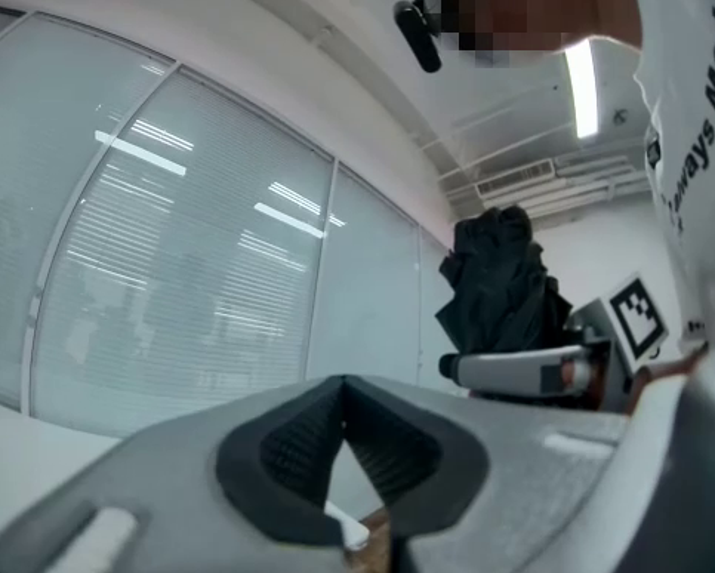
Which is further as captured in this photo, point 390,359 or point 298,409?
point 390,359

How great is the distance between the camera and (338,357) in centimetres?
148.2

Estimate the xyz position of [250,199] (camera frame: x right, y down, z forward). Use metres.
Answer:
(-0.608, -0.504, 1.132)

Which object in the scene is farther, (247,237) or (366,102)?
(366,102)

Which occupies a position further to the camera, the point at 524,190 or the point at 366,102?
the point at 524,190

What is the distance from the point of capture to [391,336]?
1942 millimetres

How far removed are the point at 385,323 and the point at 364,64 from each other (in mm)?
2822

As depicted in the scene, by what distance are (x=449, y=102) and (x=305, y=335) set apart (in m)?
3.099

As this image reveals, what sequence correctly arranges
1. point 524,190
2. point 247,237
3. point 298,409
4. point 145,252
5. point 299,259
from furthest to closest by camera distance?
point 524,190 > point 299,259 > point 247,237 > point 145,252 > point 298,409

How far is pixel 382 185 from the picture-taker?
6.986 ft

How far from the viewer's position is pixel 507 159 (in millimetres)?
2833

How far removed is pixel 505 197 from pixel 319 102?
3.110 metres

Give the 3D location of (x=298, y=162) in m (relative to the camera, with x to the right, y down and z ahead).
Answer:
(-0.407, -0.890, 1.410)

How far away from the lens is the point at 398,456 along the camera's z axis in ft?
0.237

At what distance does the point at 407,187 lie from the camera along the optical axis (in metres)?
2.543

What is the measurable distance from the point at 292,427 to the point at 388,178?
2.514m

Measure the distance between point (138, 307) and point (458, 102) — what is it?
3583 millimetres

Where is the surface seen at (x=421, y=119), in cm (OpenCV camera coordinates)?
(91.3, -220.0, 250.7)

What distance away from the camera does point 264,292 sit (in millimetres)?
1150

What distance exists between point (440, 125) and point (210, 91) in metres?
2.793

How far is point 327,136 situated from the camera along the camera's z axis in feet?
5.369

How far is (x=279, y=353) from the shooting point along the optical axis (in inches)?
46.37

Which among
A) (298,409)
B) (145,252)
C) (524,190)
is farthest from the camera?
(524,190)
